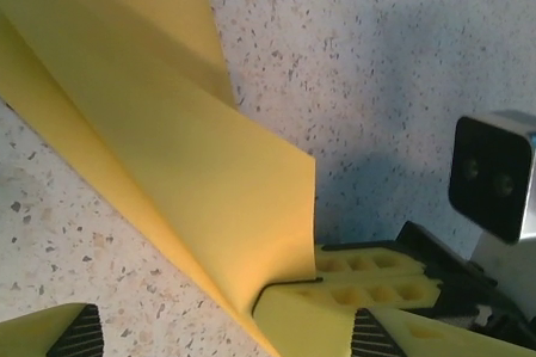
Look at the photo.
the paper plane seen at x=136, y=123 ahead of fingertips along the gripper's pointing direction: 0.048 meters.
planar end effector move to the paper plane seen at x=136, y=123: Left: 0.025 meters, up: 0.024 meters.
